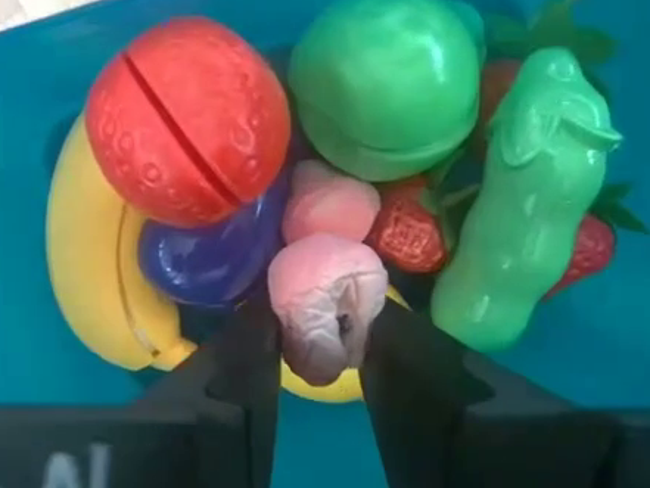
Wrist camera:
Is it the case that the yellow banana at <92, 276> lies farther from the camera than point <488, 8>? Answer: No.
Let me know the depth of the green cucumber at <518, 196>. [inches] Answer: The depth is 5.0 in.
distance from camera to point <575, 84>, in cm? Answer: Estimated at 12.0 cm.
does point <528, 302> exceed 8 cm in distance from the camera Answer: Yes.
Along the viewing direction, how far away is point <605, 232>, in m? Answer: Roughly 0.148 m from the viewpoint.
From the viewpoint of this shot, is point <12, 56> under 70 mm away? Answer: No.
